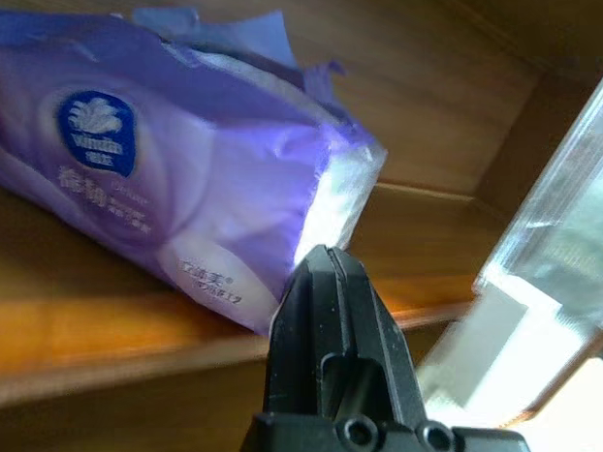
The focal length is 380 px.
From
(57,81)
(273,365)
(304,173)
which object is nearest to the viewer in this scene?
(273,365)

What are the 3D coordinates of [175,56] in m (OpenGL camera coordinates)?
(-0.035, 0.048, -0.107)

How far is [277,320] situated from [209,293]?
36 millimetres

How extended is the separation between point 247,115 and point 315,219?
0.030 meters

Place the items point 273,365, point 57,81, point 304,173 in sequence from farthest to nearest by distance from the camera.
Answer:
point 57,81 > point 304,173 > point 273,365

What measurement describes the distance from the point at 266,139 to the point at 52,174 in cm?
8.7

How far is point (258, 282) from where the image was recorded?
0.334 ft

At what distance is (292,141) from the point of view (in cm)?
8.8

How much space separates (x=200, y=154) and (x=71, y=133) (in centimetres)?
5.5

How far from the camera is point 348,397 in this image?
72 millimetres

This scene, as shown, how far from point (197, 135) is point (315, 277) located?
4.4 centimetres

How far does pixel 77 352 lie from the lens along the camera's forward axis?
4.09 inches

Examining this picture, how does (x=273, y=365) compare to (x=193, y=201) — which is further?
(x=193, y=201)

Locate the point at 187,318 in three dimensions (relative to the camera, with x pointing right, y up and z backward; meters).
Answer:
(-0.034, -0.028, -0.114)

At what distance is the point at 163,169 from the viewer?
0.332ft

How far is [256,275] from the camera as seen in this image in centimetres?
10.1

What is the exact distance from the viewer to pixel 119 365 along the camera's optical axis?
106 mm

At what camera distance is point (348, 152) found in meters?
0.099

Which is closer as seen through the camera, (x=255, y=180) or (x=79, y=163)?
(x=255, y=180)

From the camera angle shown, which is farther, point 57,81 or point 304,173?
point 57,81

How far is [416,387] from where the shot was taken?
0.067 meters

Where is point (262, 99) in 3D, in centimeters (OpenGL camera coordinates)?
(-1.0, 3.2, -9.7)
